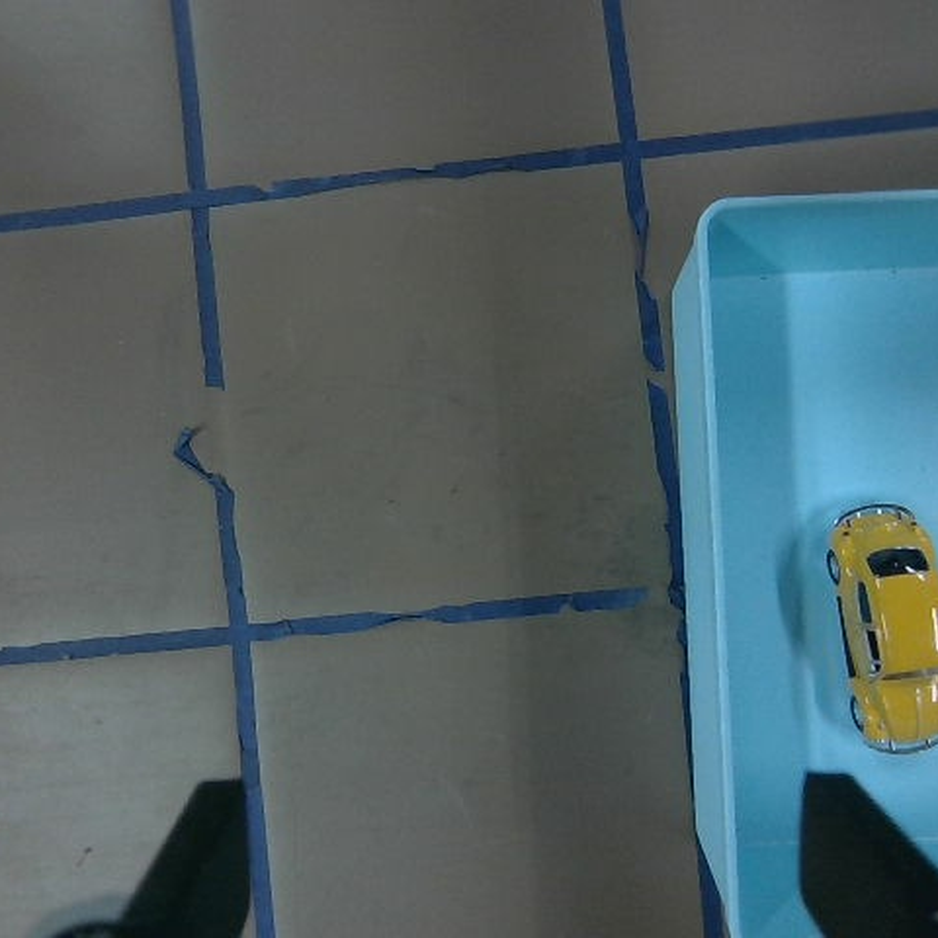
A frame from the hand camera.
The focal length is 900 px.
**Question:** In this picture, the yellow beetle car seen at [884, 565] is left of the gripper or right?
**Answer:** From what I can see, right.

